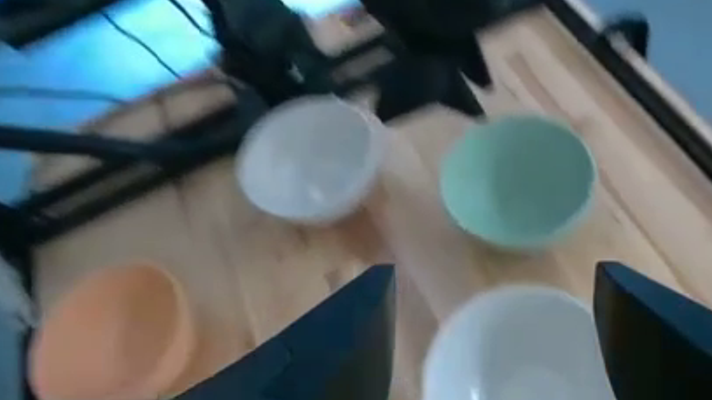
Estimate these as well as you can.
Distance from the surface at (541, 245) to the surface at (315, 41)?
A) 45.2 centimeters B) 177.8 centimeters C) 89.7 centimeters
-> A) 45.2 centimeters
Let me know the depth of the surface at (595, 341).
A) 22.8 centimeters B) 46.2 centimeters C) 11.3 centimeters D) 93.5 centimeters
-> B) 46.2 centimeters
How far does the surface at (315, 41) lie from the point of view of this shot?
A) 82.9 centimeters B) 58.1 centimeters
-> A) 82.9 centimeters
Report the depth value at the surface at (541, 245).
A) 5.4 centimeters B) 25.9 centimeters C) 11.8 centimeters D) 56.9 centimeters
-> D) 56.9 centimeters
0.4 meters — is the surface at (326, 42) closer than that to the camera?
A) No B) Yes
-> A) No
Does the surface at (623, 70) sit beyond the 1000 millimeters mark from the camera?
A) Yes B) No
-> B) No
